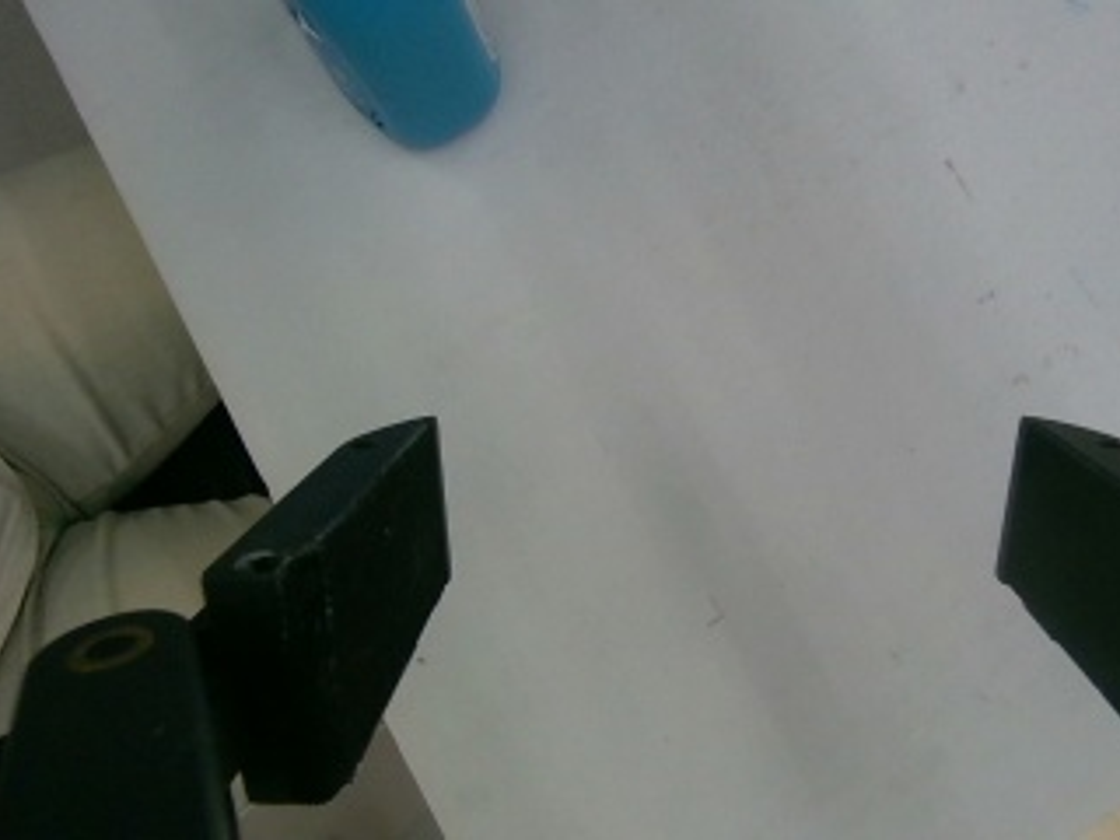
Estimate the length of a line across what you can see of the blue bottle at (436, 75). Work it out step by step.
Actual span ≈ 5.0 cm
Opposite edges: (330, 75), (498, 75)
Span in pixels = 498 − 330 = 168 px
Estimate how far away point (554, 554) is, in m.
0.229
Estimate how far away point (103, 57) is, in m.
0.260
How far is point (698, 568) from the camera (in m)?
0.227
